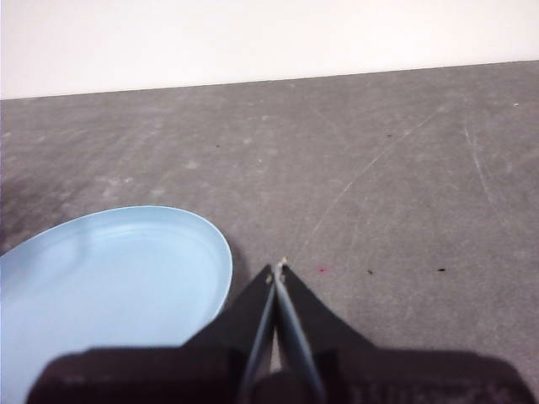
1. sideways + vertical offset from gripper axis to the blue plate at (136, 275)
Left: 113 mm, down: 96 mm
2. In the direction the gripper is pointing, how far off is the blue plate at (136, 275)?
~151 mm
